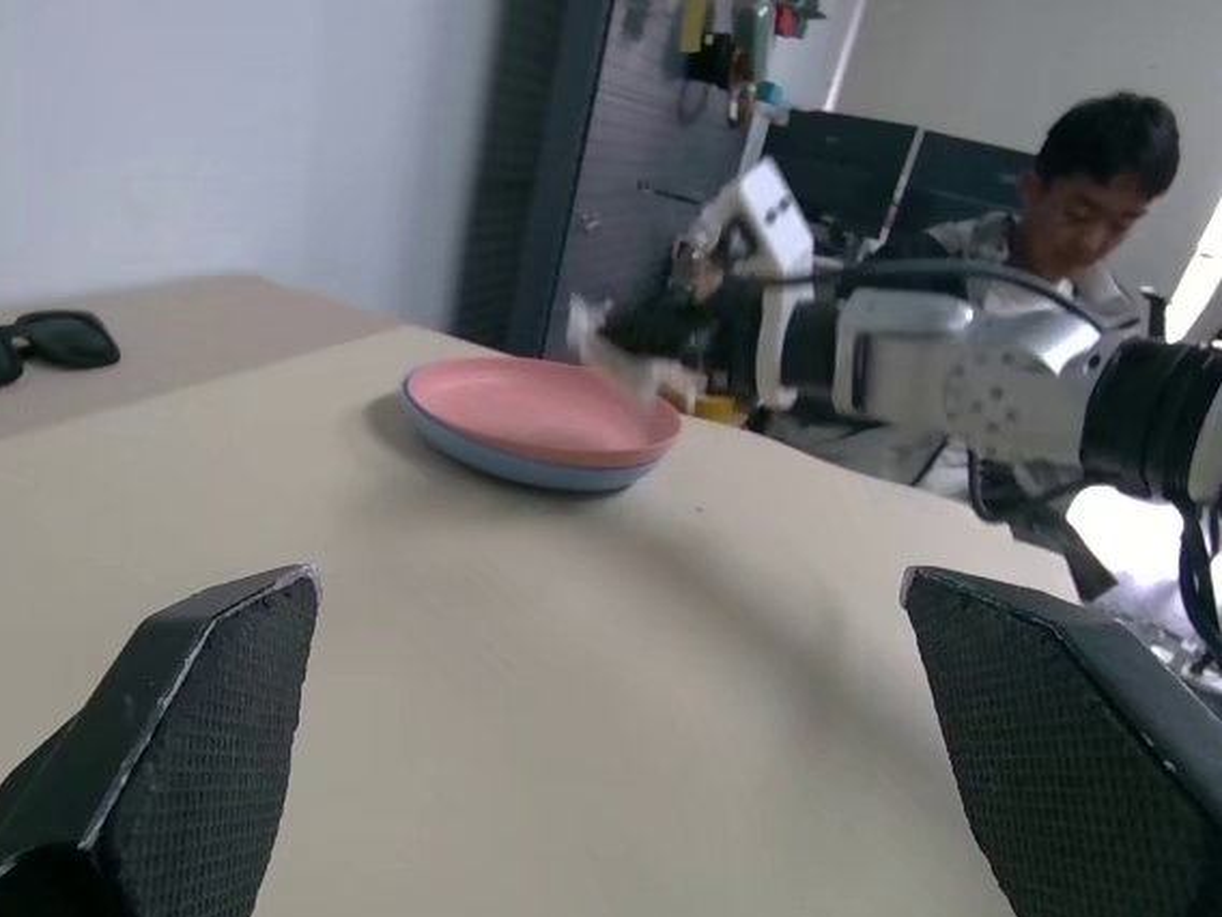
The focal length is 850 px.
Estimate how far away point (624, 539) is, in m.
0.485
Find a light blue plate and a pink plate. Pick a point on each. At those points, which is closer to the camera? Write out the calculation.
Light blue plate: pixel (513, 468), depth: about 50.1 cm
Pink plate: pixel (526, 407), depth: about 64.3 cm
Depths: 50.1 < 64.3
Closer: light blue plate
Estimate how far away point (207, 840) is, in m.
0.071
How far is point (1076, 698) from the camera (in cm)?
7.0
